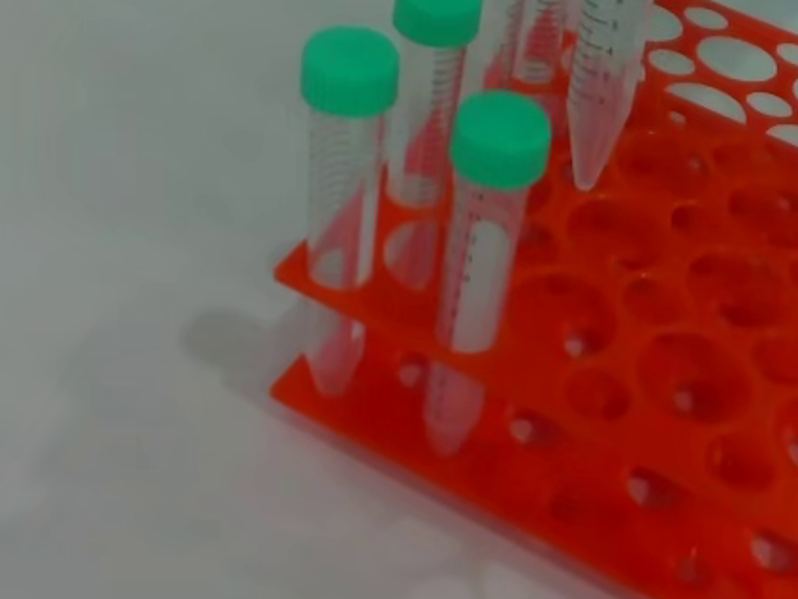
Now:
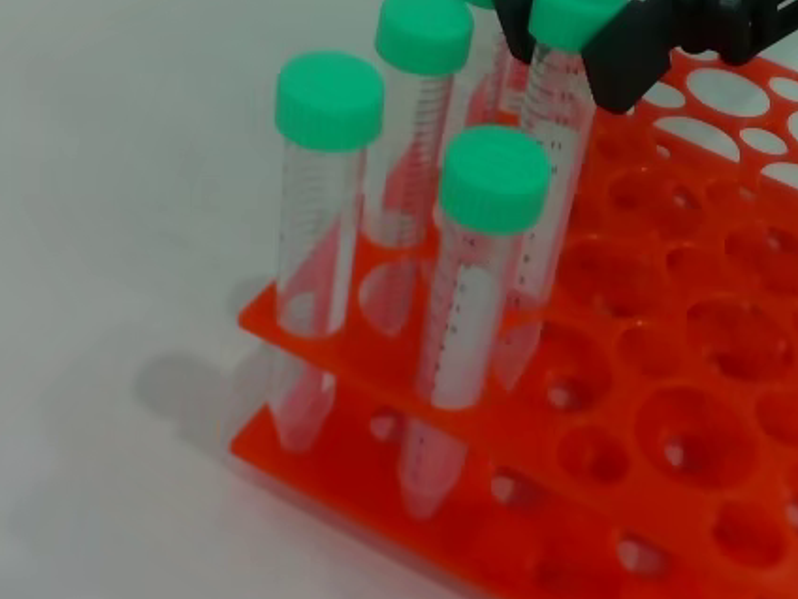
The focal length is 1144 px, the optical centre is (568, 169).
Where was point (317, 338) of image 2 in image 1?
[346, 290]
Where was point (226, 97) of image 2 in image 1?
[261, 72]
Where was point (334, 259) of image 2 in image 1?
[358, 217]
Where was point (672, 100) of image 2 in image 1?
[683, 67]
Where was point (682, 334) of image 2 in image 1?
[684, 284]
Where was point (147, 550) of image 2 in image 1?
[197, 485]
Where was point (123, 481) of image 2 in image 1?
[173, 423]
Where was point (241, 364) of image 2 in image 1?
[282, 318]
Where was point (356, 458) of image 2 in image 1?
[385, 402]
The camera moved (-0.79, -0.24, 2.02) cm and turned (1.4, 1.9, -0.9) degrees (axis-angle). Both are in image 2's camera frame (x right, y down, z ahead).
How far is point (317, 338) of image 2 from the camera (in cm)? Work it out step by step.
Same point in image 1: (346, 290)
Lens distortion: small
Corrected for the turn = (346, 290) rotated by (-1.4, -1.9, 0.9) degrees = (304, 315)
Shift in y = 315 - 338 = -23 px
Pixels from centre = 315 - 169 = 146 px
Depth = (focal length × move down - pixels from centre × move ahead) / shift = (1144 × (-0.24) - 146 × 2.02) / (-23) = (-274.56 - 294.92) / (-23) = -569.48 / (-23) = 24.8 cm
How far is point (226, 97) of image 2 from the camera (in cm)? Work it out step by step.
Same point in image 1: (261, 72)
Lens distortion: small
Corrected for the turn = (261, 72) rotated by (-1.4, -1.9, 0.9) degrees = (222, 94)
Shift in x = 222 - 226 = -4 px, too small to triangulate
Depth by eye ≈ 39.7 cm
